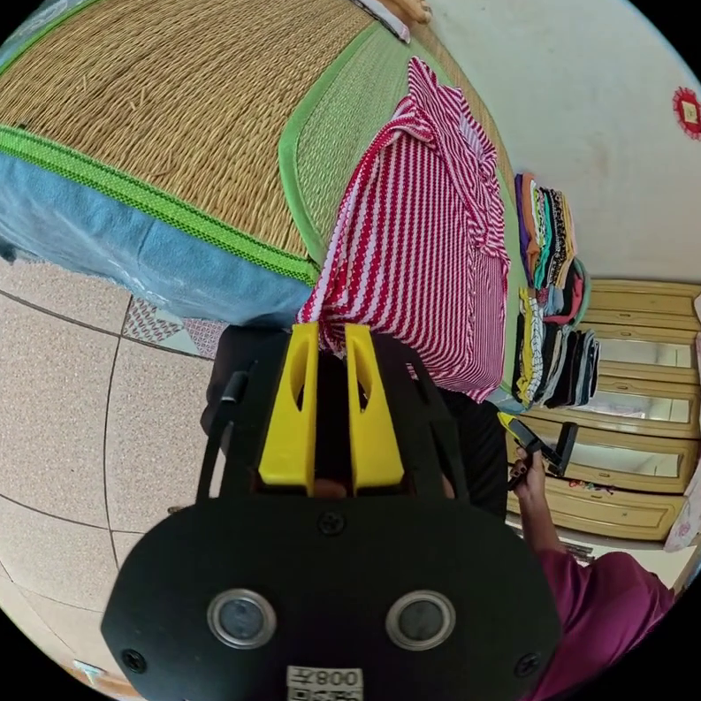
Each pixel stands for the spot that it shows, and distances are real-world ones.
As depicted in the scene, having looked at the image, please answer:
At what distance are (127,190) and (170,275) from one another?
0.299 feet

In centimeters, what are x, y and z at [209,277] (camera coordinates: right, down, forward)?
(-12.8, -6.6, 19.6)

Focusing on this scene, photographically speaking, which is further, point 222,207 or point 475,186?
point 475,186

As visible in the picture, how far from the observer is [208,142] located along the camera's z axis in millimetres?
141

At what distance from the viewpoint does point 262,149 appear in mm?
178

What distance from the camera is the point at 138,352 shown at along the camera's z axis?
642mm

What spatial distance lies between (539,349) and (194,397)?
1529 millimetres

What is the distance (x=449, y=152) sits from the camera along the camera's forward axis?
463 mm

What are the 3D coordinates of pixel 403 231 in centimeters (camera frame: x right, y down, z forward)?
(7.9, -17.1, 33.0)

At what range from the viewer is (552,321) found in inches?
63.31

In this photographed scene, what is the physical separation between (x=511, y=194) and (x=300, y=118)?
4.569 ft

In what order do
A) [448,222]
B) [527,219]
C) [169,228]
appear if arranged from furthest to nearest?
[527,219]
[448,222]
[169,228]

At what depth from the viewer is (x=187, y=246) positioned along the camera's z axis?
0.540 feet

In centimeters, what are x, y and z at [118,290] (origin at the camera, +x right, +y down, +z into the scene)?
(-74.7, -18.3, 56.2)

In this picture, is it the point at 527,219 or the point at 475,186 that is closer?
the point at 475,186

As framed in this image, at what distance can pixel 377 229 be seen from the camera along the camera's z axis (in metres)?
0.288

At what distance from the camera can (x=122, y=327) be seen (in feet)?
1.939

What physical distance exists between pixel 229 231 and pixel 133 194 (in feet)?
0.275

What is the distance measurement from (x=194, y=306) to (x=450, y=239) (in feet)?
1.553

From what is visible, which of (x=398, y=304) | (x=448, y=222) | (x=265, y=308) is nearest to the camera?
(x=265, y=308)

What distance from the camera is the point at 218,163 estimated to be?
15.2 centimetres

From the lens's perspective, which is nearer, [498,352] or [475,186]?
[475,186]
